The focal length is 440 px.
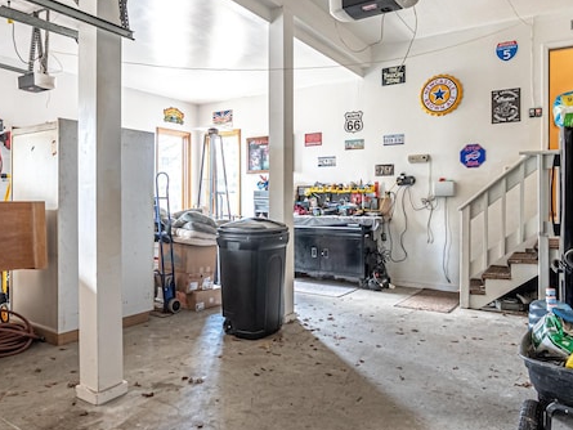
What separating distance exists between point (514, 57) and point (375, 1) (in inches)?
137

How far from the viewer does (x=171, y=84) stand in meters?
7.30

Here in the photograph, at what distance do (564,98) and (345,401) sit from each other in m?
2.77

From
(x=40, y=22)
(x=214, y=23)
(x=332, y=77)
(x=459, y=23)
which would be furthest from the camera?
(x=332, y=77)

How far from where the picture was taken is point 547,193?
4.54 meters

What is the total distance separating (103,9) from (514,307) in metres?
4.85

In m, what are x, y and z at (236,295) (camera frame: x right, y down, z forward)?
(-0.44, 0.70, 3.87)

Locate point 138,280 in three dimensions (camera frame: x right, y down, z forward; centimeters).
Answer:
(-147, 64, 434)

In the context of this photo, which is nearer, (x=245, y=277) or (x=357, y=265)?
(x=245, y=277)

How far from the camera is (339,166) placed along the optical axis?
273 inches

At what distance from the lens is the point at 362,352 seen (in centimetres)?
359

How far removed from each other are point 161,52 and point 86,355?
4.33 meters

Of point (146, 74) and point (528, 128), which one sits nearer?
point (528, 128)

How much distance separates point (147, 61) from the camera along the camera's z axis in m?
6.11

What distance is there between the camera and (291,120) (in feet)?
14.7

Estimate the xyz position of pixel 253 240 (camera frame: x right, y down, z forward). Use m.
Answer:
(-0.29, 0.21, 3.76)

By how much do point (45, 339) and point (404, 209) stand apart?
4726 millimetres

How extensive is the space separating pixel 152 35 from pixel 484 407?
495 cm

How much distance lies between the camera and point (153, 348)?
361 cm

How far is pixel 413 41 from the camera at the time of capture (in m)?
6.12

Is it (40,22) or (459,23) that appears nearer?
(40,22)

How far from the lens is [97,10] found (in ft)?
8.25

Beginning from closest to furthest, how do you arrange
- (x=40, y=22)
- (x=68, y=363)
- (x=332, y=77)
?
(x=40, y=22) < (x=68, y=363) < (x=332, y=77)
